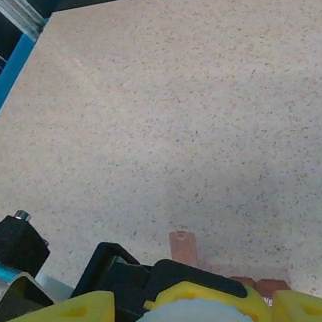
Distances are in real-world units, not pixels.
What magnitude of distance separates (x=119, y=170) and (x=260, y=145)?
0.190 meters

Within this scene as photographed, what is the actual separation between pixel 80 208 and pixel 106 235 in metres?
0.064

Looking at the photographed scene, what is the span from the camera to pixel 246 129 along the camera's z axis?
447mm

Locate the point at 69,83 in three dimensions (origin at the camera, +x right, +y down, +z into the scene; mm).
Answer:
(-152, -130, 670)

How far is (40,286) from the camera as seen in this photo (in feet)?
0.411

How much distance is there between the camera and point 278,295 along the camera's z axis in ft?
0.277

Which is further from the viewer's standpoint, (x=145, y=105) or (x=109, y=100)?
(x=109, y=100)

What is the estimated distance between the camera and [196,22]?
0.580 m

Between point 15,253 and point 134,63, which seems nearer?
point 15,253

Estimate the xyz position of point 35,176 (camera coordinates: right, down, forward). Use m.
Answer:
(-0.187, 0.023, 0.599)

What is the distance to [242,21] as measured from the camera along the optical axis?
0.532 metres

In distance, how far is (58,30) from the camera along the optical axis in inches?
30.48

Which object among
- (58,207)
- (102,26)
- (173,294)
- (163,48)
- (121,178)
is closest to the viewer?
(173,294)

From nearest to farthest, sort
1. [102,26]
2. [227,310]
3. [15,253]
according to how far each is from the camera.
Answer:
[227,310]
[15,253]
[102,26]

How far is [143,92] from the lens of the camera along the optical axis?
1.856ft

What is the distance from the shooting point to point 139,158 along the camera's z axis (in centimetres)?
50.9

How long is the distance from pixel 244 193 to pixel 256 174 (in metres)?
0.024

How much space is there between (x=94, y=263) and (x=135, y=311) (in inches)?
1.38

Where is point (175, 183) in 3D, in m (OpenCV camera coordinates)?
(0.018, 0.027, 0.462)

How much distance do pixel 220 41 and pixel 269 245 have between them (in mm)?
297

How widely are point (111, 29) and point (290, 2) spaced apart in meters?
0.313

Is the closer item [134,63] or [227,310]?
[227,310]

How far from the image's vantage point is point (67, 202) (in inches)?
21.22
